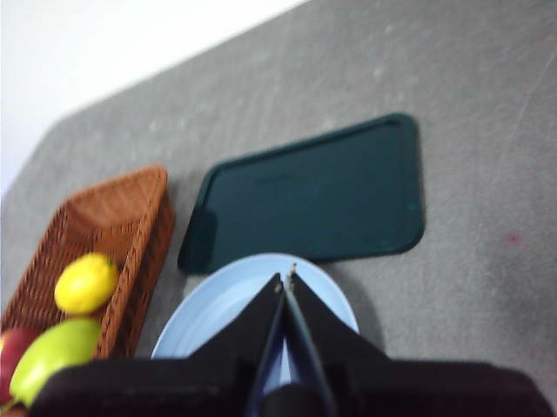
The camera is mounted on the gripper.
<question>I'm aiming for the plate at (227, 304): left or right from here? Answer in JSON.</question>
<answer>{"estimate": "left"}</answer>
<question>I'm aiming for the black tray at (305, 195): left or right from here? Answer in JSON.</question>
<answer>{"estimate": "right"}</answer>
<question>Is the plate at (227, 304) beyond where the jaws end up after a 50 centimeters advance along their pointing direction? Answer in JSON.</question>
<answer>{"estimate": false}</answer>
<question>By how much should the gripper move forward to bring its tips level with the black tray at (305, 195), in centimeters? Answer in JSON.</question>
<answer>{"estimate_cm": 27.7}</answer>
